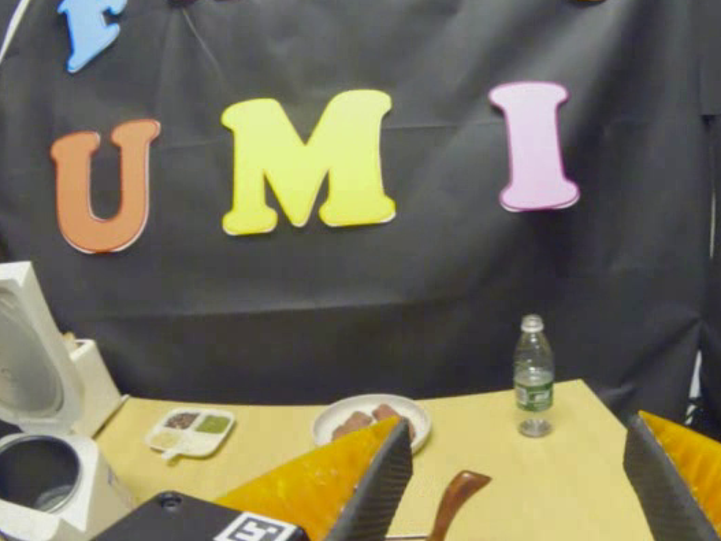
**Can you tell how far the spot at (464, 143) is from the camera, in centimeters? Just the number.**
85.2

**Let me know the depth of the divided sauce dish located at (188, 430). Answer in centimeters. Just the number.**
74.9

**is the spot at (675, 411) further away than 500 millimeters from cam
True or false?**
true

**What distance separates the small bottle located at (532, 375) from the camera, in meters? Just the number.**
0.588

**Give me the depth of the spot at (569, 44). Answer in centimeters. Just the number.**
79.3

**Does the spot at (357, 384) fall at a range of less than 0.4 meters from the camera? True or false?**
false

